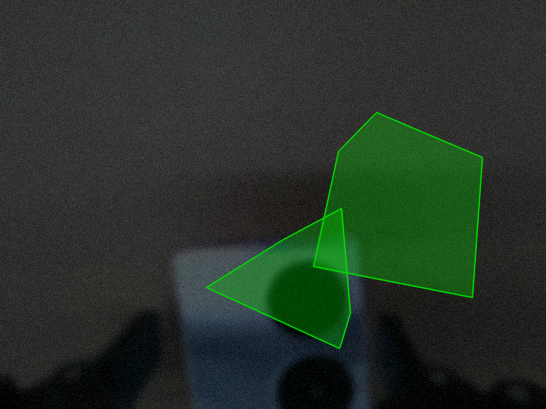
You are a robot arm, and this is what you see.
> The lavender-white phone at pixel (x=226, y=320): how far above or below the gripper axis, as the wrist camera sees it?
1.0 centimetres up.
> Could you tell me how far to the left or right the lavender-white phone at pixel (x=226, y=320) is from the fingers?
1.7 centimetres left.
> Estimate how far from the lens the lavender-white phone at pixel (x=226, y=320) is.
14.5 centimetres.
